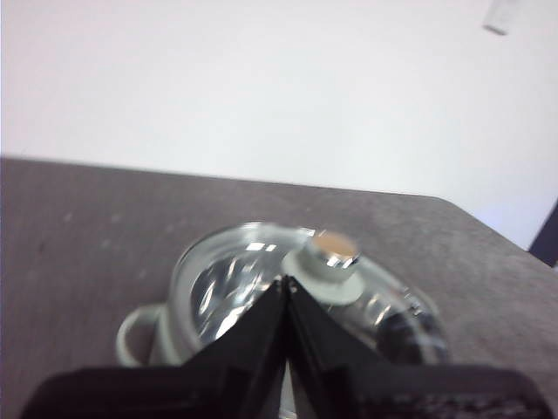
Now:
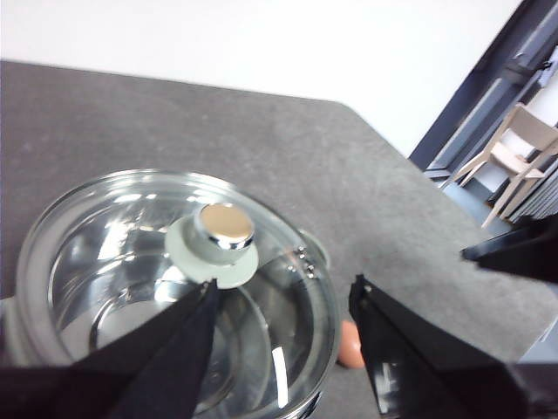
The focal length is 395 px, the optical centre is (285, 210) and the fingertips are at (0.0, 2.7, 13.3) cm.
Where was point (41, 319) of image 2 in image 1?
[186, 321]
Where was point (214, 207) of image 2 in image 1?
[323, 237]
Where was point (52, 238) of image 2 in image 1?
[193, 269]
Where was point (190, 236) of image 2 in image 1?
[304, 260]
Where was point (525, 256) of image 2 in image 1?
out of view
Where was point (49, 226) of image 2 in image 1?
[190, 261]
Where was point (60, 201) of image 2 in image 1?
[197, 243]
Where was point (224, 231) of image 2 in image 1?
[332, 250]
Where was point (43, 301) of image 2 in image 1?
[187, 310]
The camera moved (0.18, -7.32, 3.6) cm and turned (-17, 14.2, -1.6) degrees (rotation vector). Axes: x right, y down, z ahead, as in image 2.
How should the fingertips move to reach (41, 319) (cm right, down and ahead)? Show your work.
Match in image 1: (186, 321)
Lens distortion: small
With the camera's turn undone = (186, 321) rotated by (17, -14.2, 1.6) degrees = (77, 201)
Parallax in y = 201 - 319 = -118 px
Pixels from centre = 201 - 210 = -9 px
Depth = (focal length · move down - pixels from centre · move ahead) / parallax = (395 · (-7.32) - (-9) · 3.6) / (-118) = (-2891.4 - (-32.4)) / (-118) = -2859 / (-118) = 24.2 cm
Right of the camera = (x - centre x) · depth / focal length = (41 - 285) · 24.2 / 395 = -14.9 cm
Down from the camera = (y - centre y) · depth / focal length = (319 - 210) · 24.2 / 395 = 6.7 cm
Offset = (right, down, depth) - fingertips = (-14.9, 6.7, 24.2) - (0.0, 2.7, 13.3) = (-14.9, 4.0, 10.9) cm
Would closing now pinch that exact spot? no
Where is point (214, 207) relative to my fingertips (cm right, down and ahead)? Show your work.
Match in image 1: (323, 237)
Lens distortion: small
With the camera's turn undone = (323, 237) rotated by (17, -14.2, 1.6) degrees = (224, 117)
Parallax in y = 117 - 207 = -90 px
Pixels from centre = 117 - 210 = -93 px
Depth = (focal length · move down - pixels from centre · move ahead) / parallax = (395 · (-7.32) - (-93) · 3.6) / (-90) = (-2891.4 - (-334.8)) / (-90) = -2556.6 / (-90) = 28.4 cm
Right of the camera = (x - centre x) · depth / focal length = (214 - 285) · 28.4 / 395 = -5.1 cm
Down from the camera = (y - centre y) · depth / focal length = (207 - 210) · 28.4 / 395 = -0.2 cm
Offset = (right, down, depth) - fingertips = (-5.1, -0.2, 28.4) - (0.0, 2.7, 13.3) = (-5.1, -2.9, 15.1) cm
Would closing now pinch that exact spot? no
